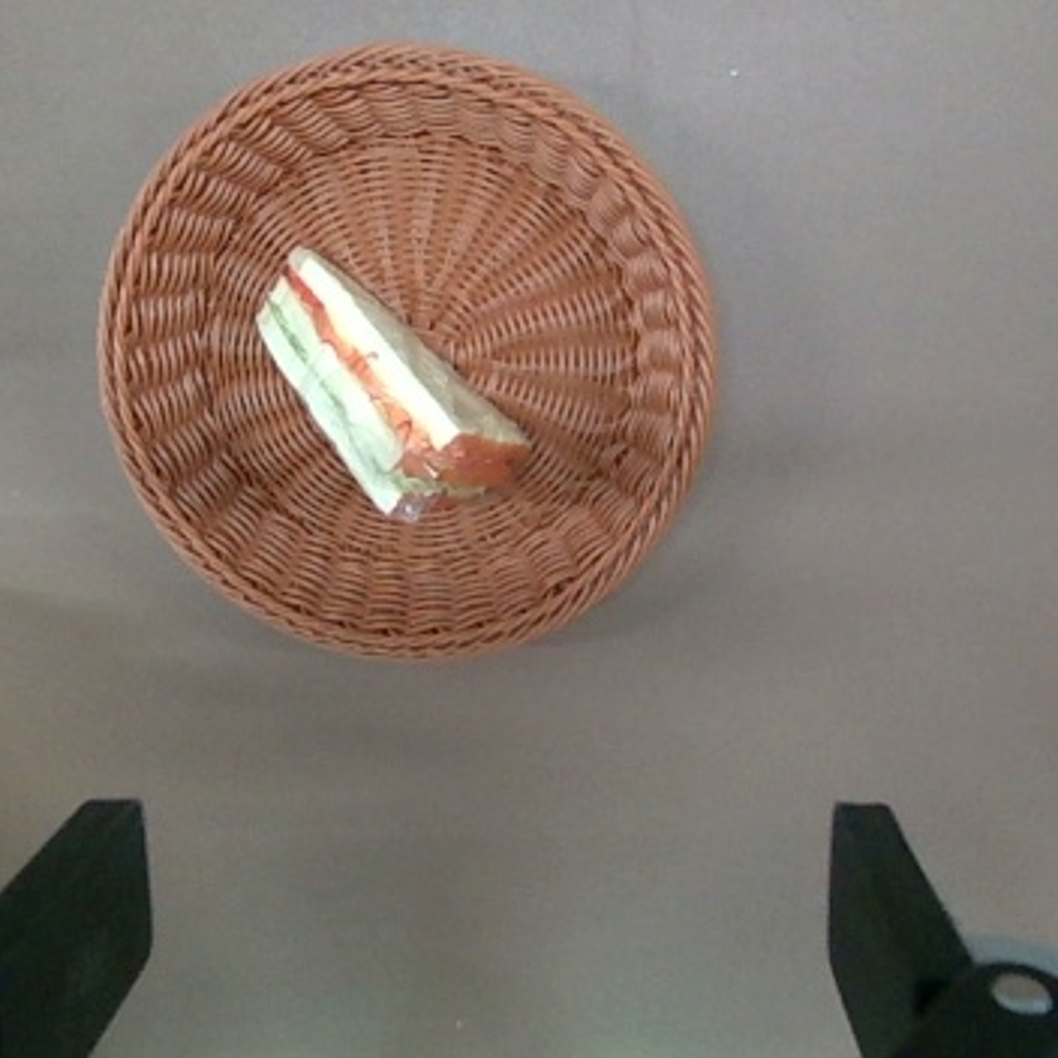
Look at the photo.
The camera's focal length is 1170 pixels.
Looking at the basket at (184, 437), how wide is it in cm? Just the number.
29.1
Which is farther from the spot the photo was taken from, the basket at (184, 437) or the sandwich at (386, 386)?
basket
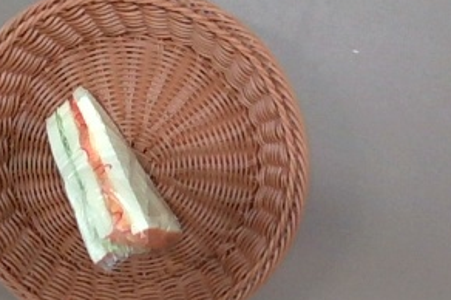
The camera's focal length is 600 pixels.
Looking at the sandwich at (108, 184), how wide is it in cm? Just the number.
6.4
